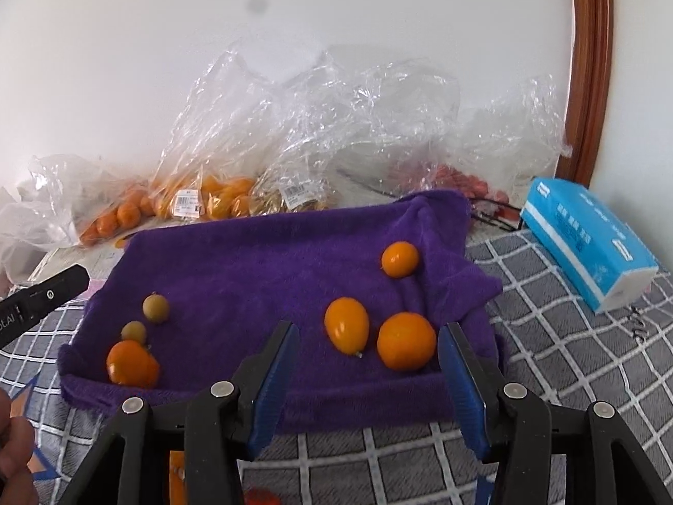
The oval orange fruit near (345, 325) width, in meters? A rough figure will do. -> 0.03 m
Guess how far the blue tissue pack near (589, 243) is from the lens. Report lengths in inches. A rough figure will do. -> 9 in
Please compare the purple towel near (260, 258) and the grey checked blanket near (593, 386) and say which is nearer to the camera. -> the grey checked blanket
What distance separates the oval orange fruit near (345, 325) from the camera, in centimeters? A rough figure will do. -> 22 cm
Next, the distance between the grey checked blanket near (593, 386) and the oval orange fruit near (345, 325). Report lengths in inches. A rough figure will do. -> 8 in
